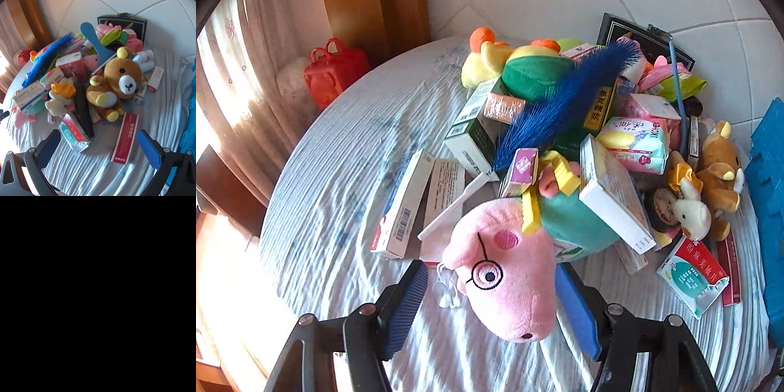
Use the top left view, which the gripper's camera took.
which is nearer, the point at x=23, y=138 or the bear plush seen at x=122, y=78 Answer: The bear plush seen at x=122, y=78
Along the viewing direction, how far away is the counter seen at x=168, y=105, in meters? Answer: 0.25 meters
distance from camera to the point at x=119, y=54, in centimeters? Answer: 22 centimeters
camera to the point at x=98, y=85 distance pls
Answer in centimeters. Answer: 23 centimeters
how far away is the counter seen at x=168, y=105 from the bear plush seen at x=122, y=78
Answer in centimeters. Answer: 20 centimeters
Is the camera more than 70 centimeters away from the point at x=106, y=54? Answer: No
